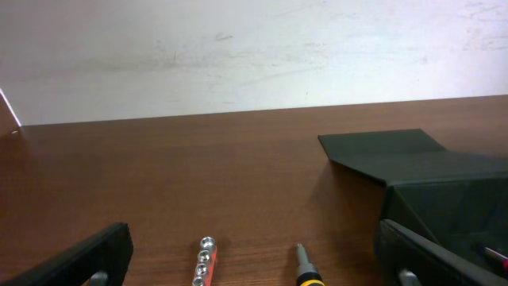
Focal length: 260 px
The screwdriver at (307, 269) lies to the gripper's right.
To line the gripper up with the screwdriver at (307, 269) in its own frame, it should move 5.0 centimetres right and 14.0 centimetres down.
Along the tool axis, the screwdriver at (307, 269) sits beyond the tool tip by 9.4 centimetres.
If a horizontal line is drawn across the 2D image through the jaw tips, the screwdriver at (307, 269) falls below it.
